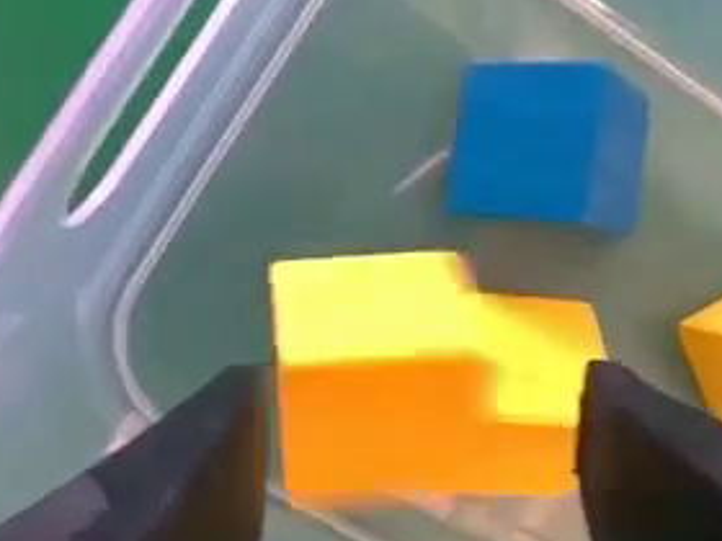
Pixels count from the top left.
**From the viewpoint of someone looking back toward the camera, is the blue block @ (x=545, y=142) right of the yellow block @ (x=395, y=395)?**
No.

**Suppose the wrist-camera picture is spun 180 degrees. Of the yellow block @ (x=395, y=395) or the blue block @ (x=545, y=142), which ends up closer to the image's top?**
The yellow block.

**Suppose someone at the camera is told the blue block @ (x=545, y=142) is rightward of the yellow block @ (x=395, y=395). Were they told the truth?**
Yes.

